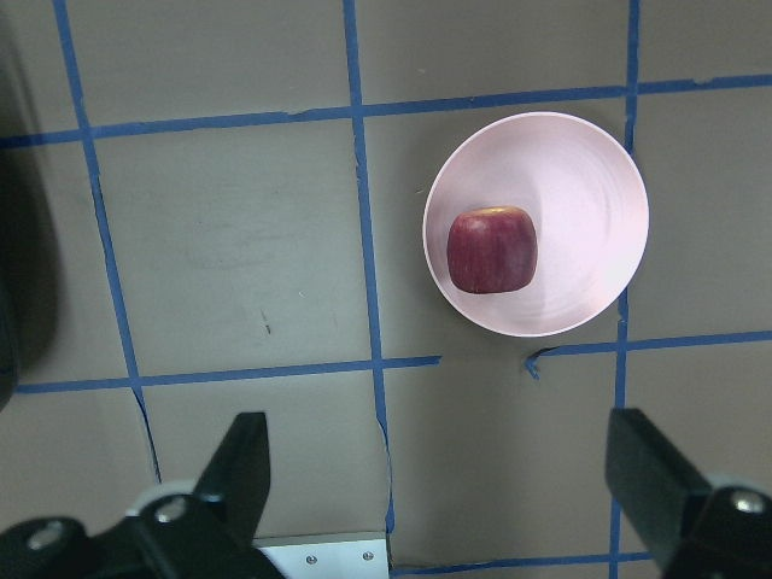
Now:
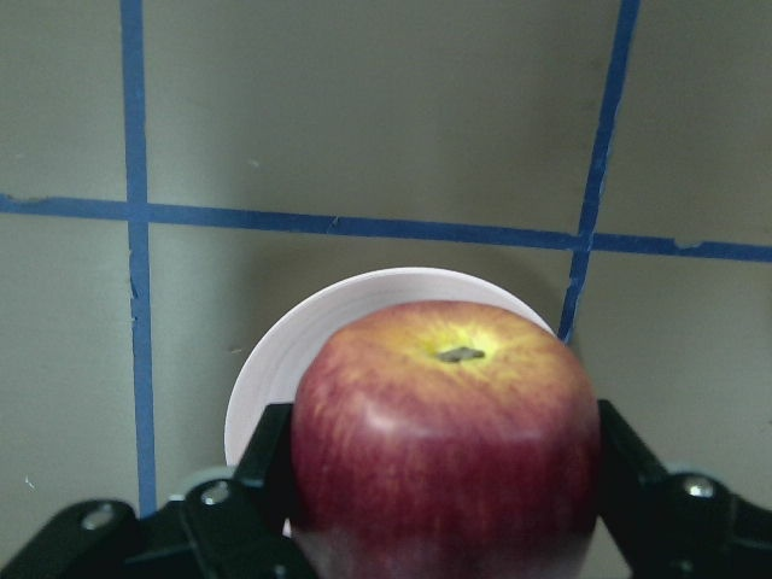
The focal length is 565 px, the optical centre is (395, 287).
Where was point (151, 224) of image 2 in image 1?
[364, 118]
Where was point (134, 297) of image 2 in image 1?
[358, 165]
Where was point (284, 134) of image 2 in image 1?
[437, 50]
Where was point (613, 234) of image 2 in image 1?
[651, 82]
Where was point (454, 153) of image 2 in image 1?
[540, 45]
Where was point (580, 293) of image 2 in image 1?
[635, 125]
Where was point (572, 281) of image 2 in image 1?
[628, 117]
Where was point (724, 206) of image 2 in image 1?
[723, 51]
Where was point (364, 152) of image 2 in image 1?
[485, 53]
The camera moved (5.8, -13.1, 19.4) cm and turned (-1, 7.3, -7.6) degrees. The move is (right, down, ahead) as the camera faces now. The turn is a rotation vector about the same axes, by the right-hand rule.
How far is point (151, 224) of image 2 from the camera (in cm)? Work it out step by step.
In image 1: (364, 118)
Lens distortion: small
Corrected for the turn = (364, 118) rotated by (1, -7.3, 7.6) degrees = (315, 97)
Disparity in x = 315 - 151 = 164 px
Pixels from centre = 315 - 395 = -80 px
Depth = (focal length * move right - pixels from centre * move ahead) / disparity = (565 * 5.8 - (-80) * 19.4) / 164 = (3277 - (-1552)) / 164 = 4829 / 164 = 29.4 cm
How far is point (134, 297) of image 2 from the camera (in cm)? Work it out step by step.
In image 1: (358, 165)
Lens distortion: small
Corrected for the turn = (358, 165) rotated by (1, -7.3, 7.6) degrees = (302, 144)
Disparity in x = 302 - 134 = 168 px
Pixels from centre = 302 - 395 = -93 px
Depth = (focal length * move right - pixels from centre * move ahead) / disparity = (565 * 5.8 - (-93) * 19.4) / 168 = (3277 - (-1804.2)) / 168 = 5081.2 / 168 = 30.2 cm
